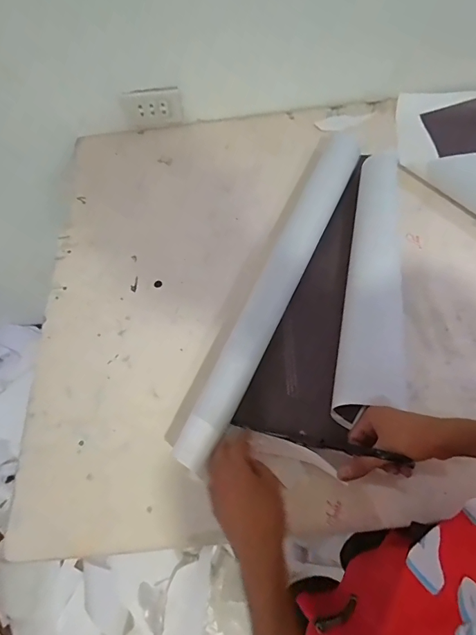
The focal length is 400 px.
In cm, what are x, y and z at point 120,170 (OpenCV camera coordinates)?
(-23.4, -29.4, 80.2)

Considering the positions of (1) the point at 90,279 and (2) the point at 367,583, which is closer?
(2) the point at 367,583

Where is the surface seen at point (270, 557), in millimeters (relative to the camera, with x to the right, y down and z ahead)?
(33, 239, 399)

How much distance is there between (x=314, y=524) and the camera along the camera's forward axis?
1.590 ft

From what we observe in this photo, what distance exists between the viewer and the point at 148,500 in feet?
1.677

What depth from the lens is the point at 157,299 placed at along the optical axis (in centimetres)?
65.8

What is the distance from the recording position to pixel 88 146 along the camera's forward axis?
86.3cm

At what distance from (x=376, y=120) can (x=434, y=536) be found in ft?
2.499

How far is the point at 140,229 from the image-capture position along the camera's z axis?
0.734 m

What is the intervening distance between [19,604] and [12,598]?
0.029 metres

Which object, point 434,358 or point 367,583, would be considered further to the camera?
point 434,358

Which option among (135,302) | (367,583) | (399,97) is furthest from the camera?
(399,97)

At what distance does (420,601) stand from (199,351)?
0.391 m

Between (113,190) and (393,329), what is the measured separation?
1.879 feet

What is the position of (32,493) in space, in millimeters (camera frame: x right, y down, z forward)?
(-266, 229, 521)

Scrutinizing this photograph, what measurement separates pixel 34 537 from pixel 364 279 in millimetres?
557

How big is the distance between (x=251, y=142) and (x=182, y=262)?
0.314 metres

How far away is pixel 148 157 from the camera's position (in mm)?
813

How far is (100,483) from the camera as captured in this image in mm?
528

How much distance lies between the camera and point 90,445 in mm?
550

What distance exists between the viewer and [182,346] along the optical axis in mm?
607

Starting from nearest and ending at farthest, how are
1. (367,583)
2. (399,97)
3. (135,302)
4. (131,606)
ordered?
1. (367,583)
2. (135,302)
3. (399,97)
4. (131,606)

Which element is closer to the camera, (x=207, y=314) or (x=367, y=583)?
(x=367, y=583)
